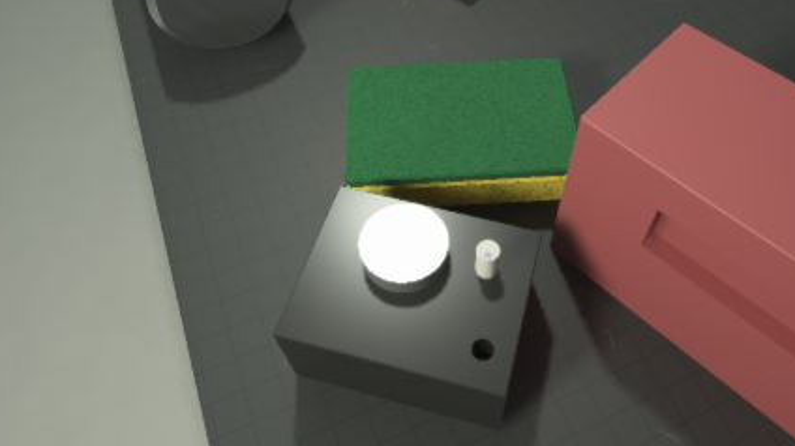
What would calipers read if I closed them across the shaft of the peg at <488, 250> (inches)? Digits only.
0.3
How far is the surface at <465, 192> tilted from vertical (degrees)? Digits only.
1
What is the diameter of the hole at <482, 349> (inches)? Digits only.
0.3
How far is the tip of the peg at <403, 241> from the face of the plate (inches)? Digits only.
0.4
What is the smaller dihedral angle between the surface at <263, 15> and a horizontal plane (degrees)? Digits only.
90
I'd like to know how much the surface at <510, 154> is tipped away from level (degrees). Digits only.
0
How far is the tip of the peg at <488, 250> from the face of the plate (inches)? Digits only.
0.5
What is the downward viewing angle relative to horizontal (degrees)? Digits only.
59
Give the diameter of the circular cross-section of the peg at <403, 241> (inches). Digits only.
1.3
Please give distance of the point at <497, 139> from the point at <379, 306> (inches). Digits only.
3.9
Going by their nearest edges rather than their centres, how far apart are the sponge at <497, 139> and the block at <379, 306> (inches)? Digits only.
0.5
